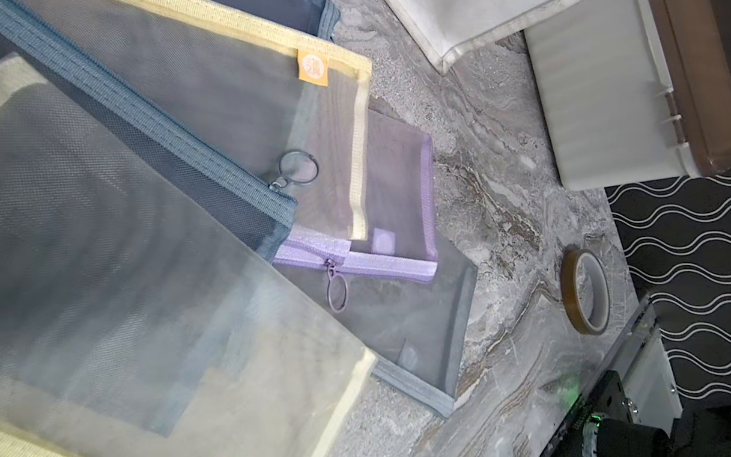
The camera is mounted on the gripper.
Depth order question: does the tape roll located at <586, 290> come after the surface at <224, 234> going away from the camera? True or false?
True

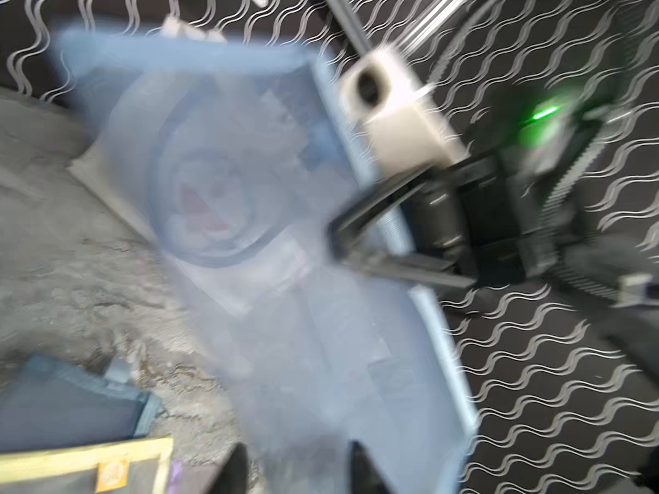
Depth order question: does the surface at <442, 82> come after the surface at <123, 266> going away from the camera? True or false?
True

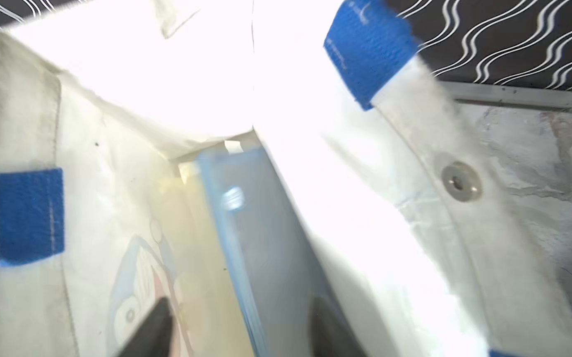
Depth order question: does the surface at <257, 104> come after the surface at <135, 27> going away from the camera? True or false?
True

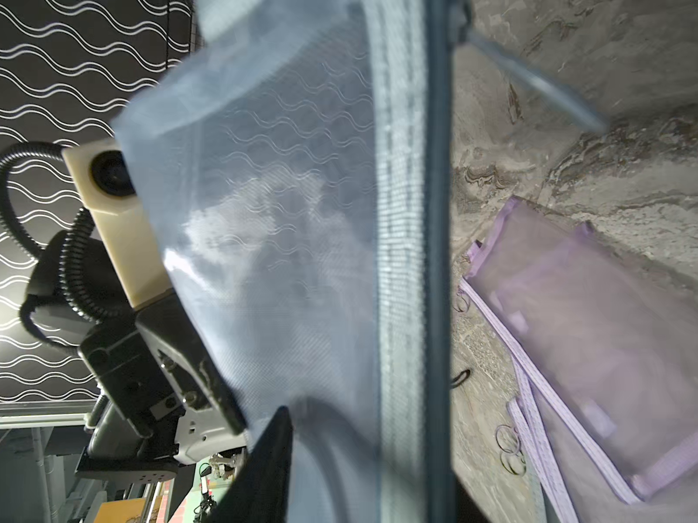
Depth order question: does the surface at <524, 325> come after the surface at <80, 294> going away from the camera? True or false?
True

